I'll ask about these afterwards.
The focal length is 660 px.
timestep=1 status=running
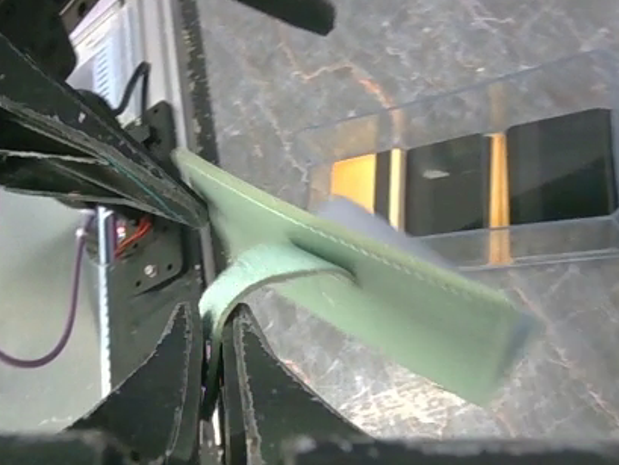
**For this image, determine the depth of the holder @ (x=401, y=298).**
~7 in

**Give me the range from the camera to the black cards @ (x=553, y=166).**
~16 in

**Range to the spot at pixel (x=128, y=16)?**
~30 in

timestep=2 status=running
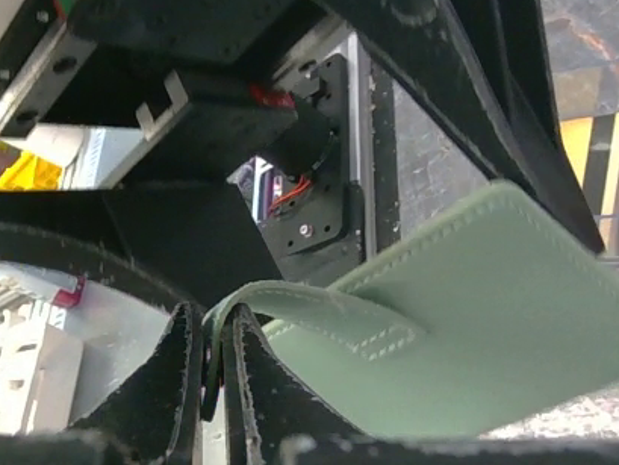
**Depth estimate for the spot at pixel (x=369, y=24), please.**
~5 in

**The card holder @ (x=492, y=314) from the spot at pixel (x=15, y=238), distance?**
~5 in

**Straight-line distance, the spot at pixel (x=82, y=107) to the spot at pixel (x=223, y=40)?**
~2 in

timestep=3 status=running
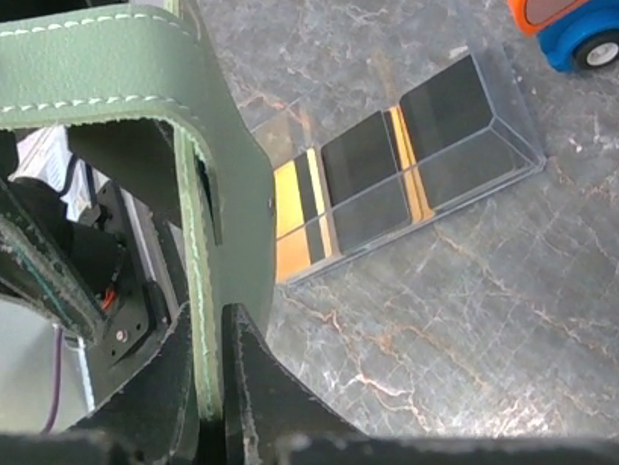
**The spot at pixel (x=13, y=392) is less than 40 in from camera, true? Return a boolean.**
true

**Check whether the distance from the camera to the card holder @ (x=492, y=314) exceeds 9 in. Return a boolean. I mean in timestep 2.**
false

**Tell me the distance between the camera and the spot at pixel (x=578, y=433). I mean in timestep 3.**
~13 in

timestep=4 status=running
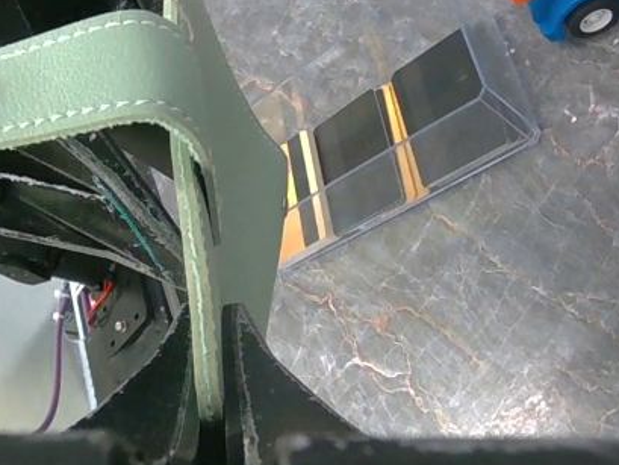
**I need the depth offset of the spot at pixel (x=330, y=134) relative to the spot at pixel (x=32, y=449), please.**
~17 in

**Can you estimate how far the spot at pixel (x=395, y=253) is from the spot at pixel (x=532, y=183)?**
~3 in

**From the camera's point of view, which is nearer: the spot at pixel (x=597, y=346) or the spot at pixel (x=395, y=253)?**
the spot at pixel (x=597, y=346)

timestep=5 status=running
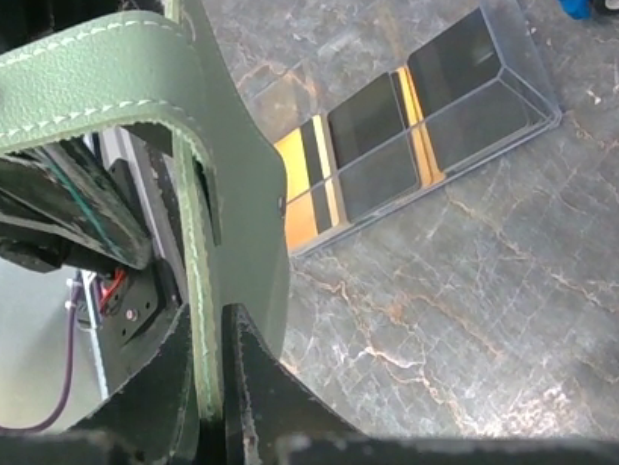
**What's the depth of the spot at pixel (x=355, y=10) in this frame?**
~19 in

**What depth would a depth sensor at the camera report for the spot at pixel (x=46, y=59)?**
~4 in

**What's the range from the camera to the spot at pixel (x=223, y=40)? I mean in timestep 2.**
~6 in

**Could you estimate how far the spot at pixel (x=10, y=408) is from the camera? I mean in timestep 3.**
~27 in

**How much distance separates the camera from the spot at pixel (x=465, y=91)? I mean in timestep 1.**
~18 in

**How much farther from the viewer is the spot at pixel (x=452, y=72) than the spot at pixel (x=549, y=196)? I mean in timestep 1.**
~3 in

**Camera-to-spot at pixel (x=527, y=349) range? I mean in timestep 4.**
~13 in

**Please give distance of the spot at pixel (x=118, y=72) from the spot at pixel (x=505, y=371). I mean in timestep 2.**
~5 in

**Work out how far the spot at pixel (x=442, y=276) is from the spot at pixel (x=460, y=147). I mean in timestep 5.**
~3 in

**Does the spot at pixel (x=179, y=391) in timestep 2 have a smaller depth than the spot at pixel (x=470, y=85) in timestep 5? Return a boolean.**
true

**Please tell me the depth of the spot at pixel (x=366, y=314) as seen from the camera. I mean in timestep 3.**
~17 in

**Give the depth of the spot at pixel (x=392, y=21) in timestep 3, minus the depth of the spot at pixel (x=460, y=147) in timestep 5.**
4 in

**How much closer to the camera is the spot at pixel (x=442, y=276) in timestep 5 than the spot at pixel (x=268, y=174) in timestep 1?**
7 in

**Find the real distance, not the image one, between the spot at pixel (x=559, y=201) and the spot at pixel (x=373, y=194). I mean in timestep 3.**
~4 in

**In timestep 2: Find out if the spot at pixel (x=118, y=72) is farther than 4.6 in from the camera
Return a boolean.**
true

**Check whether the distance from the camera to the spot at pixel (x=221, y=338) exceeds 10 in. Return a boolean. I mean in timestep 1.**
false

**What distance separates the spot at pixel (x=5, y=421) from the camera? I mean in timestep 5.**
~28 in

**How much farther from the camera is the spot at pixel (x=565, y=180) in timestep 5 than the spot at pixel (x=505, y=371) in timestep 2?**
6 in

